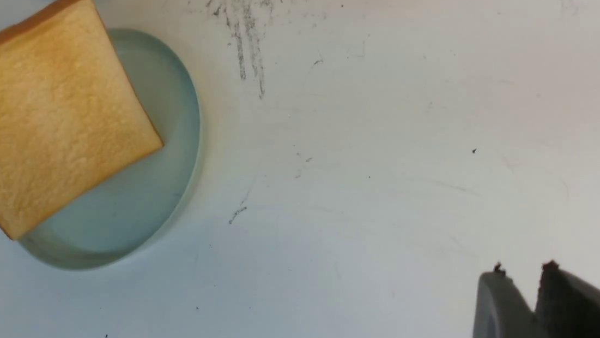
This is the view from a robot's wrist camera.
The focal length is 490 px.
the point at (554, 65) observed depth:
0.29 m
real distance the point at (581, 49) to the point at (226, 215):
0.25 m
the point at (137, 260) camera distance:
0.37 m
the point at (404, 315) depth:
0.29 m
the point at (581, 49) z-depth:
0.29 m
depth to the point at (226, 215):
0.35 m
